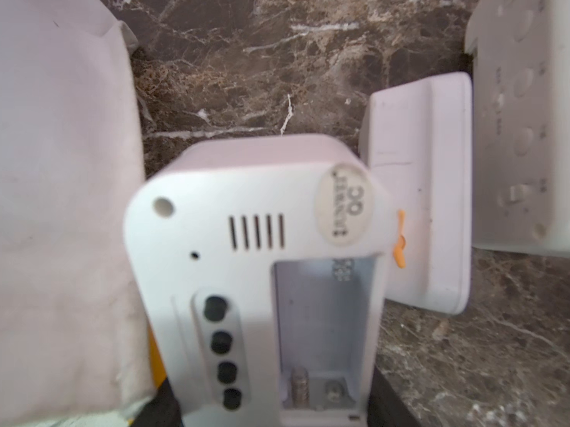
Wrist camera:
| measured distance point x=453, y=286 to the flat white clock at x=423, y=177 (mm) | 42 |
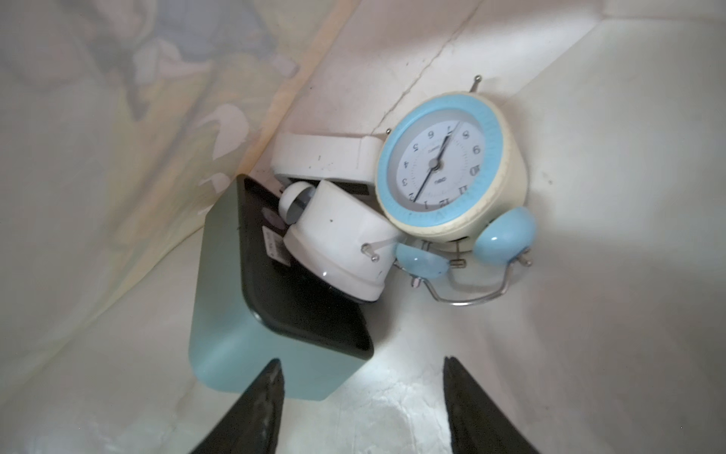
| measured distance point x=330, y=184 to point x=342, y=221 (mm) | 28 |
